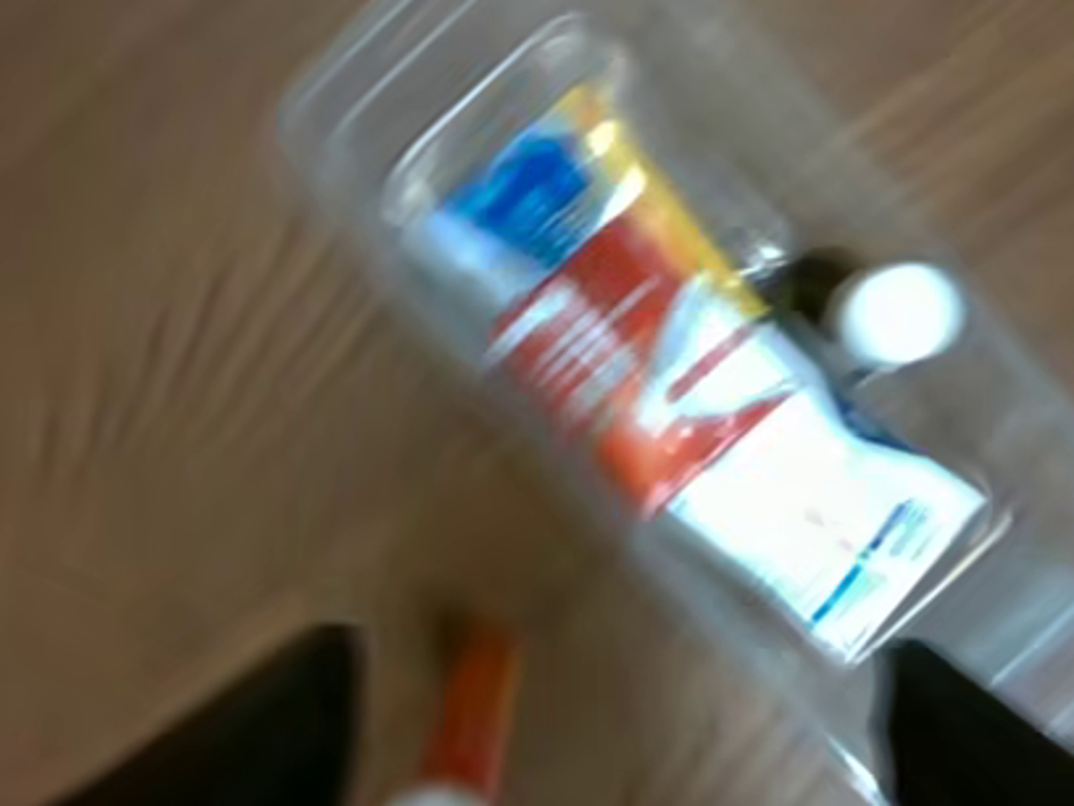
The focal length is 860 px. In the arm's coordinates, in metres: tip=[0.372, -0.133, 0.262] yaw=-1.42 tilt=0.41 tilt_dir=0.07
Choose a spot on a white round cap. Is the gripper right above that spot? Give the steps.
White round cap: at (896, 309)
Spot straight below the gripper: (592, 435)
Offset right in the picture ~ 0.089 m
Offset up in the picture ~ 0.044 m
Picture right, in the arm's axes = (cos(yaw), sin(yaw)) = (cos(-1.42), sin(-1.42)) = (0.150, -0.989)
Picture up, in the arm's axes = (-sin(yaw), cos(yaw)) = (0.989, 0.150)
Move = offset right * picture right + offset up * picture up = 0.089 * (0.150, -0.989) + 0.044 * (0.989, 0.150) = (0.057, -0.081) m
Goal = tip + move = (0.372, -0.133) + (0.057, -0.081) = (0.429, -0.214) m
Distance to move = sqrt(0.057**2 + (-0.081)**2) = 0.099 m
Lined up (within 0.02 m)? 0.099 >= 0.02, so no
